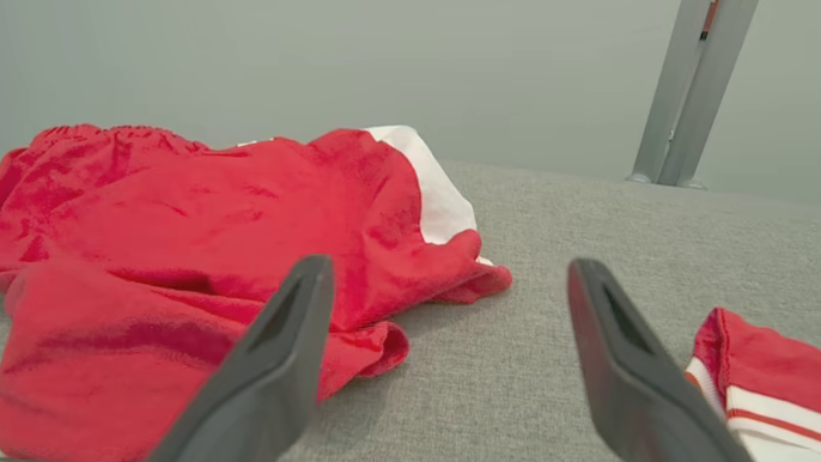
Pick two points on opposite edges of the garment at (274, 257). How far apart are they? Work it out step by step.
True size ≈ 19.7 cm
Opposite edges: (9, 314), (472, 215)
Size in pixels = √((472 − 9)² + (314 − 215)²) = 473 px
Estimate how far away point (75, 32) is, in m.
0.689
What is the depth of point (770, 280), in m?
0.308
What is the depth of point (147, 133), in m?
0.329
